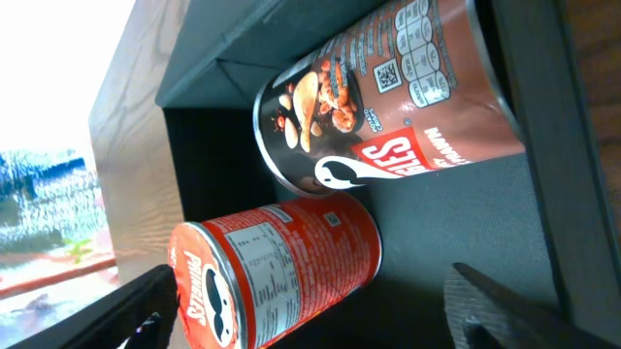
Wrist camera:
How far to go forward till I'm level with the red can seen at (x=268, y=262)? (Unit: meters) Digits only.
0.036
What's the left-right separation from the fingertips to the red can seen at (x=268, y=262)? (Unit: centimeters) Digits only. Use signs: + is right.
-1.7
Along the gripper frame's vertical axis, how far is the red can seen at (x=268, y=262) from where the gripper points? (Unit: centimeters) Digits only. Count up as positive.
-2.1
